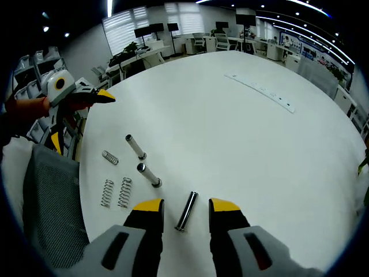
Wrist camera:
The fallen pin located at (187,210) is at a depth of 5.7 inches.
Of the two, the spot at (204,63) and the spot at (177,171), the farther is the spot at (204,63).
The spot at (186,137) is at a depth of 9.4 inches.
A straight line from the spot at (105,166) to the fallen pin located at (187,210) would be 7.9 inches long.
Measured from the camera, the spot at (105,166) is 8.7 inches away.
